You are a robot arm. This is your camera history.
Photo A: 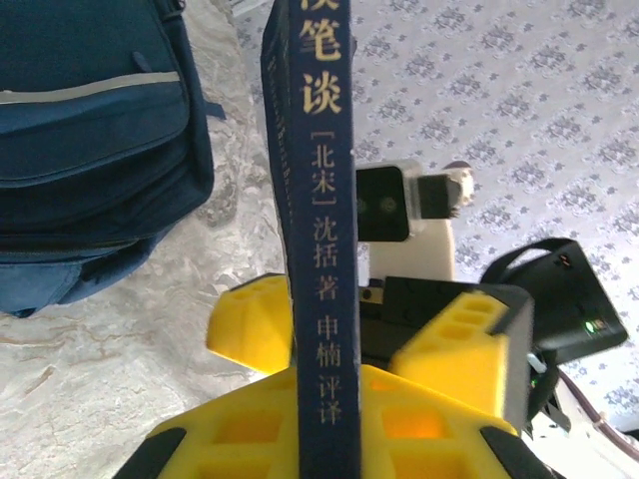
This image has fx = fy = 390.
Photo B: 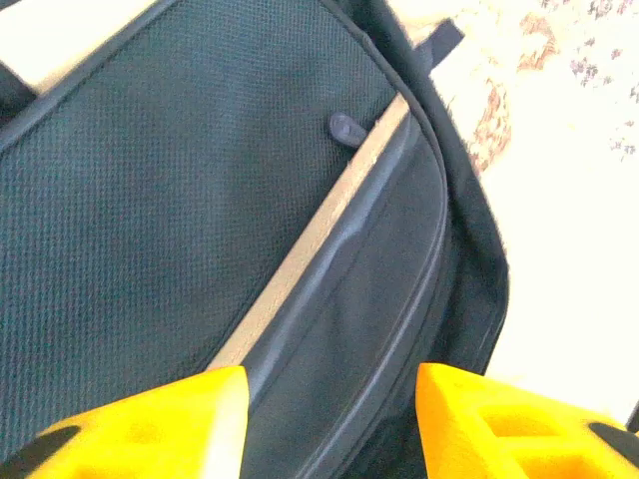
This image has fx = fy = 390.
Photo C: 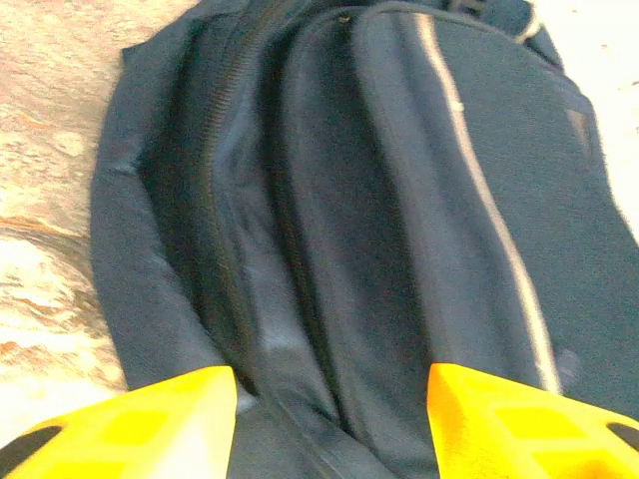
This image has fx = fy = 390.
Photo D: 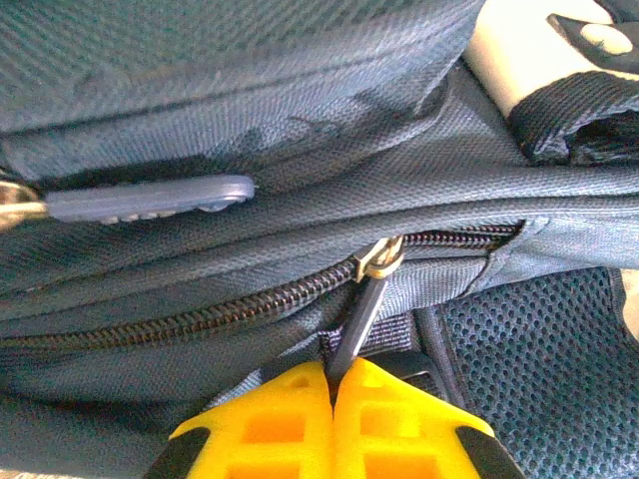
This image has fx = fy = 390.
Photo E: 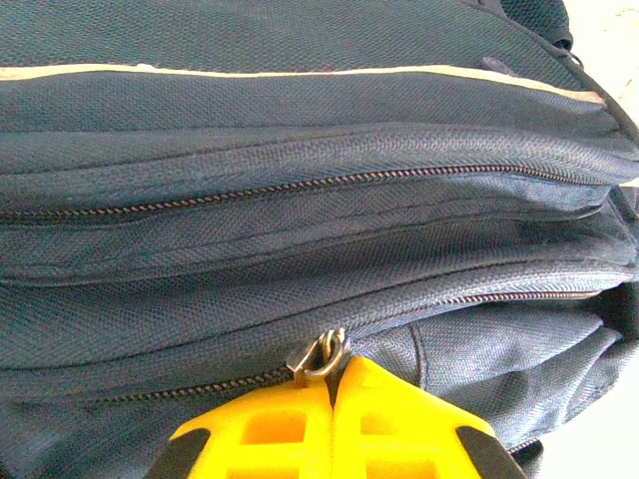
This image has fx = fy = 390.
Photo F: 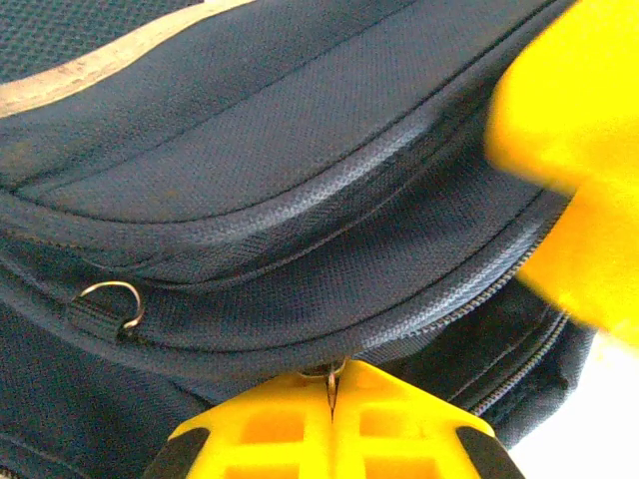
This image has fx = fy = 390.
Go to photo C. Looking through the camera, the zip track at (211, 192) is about 0.15 m away.
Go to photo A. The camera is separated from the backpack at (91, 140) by 0.28 m.
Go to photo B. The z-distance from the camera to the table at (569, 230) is 0.38 m.
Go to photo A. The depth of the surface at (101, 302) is 0.34 m.
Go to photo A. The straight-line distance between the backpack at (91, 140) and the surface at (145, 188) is 0.06 m.
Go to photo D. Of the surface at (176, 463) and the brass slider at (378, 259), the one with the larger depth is the brass slider at (378, 259).
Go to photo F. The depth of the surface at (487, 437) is 0.06 m.
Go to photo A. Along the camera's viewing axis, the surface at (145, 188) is 0.33 m out.
